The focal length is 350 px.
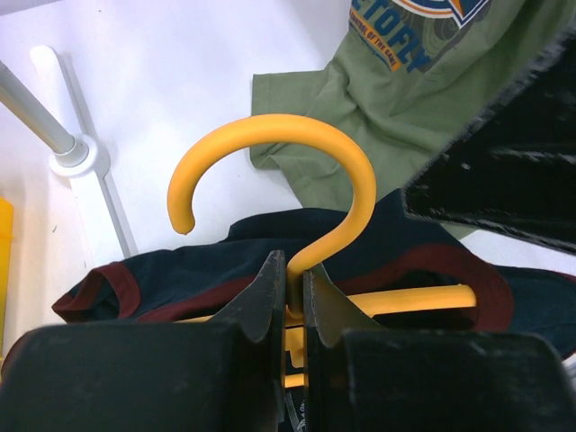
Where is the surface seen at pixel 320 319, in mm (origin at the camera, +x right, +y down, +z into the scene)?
(6, 23, 79)

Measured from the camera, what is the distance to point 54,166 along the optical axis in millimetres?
386

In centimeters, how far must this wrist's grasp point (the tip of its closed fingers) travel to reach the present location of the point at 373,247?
11.3

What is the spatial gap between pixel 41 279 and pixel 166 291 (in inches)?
6.85

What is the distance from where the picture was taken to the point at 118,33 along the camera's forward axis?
50.0 cm

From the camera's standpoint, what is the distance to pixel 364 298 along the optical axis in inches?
5.63

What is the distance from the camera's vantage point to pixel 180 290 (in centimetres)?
28.9

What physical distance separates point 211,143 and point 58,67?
1.635ft

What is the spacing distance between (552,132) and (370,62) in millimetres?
358

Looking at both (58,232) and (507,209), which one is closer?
(507,209)

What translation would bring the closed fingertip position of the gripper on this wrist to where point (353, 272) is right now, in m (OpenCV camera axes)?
(0.040, 0.019, 0.090)

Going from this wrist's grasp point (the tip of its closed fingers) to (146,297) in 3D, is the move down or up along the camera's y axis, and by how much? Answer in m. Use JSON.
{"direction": "down", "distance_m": 0.048}

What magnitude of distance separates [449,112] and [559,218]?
351mm

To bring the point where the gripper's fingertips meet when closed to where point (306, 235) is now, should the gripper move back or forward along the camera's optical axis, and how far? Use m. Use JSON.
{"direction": "forward", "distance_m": 0.211}

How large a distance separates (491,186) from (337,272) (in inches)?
5.99

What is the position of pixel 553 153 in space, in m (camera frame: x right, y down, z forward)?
(0.063, -0.015, 0.084)

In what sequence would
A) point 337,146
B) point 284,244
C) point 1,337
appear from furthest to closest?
point 1,337, point 284,244, point 337,146

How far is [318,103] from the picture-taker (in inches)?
15.42

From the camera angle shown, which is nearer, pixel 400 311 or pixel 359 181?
pixel 359 181

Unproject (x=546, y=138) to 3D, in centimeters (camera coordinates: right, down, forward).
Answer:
(6.1, -1.9, 8.3)

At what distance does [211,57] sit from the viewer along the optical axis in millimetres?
480

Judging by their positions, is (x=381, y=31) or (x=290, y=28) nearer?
(x=381, y=31)

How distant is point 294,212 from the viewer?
0.378 m

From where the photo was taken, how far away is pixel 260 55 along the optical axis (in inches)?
18.93

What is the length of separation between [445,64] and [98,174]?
393 millimetres

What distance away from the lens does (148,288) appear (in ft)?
0.963

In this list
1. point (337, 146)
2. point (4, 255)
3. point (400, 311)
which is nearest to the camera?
point (337, 146)
